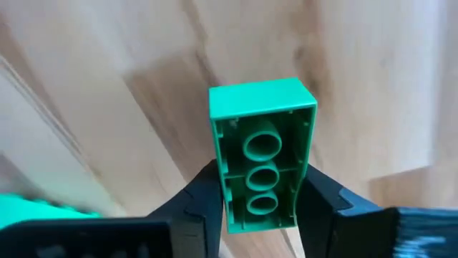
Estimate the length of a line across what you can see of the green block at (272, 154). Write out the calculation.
True span ≈ 3.1 cm
Edge pixels: (217, 161), (309, 150)
Span in pixels = √((309 - 217)² + (161 - 150)²) = 93 px
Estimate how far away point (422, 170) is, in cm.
13.2
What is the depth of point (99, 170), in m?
0.14
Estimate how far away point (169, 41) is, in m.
0.10
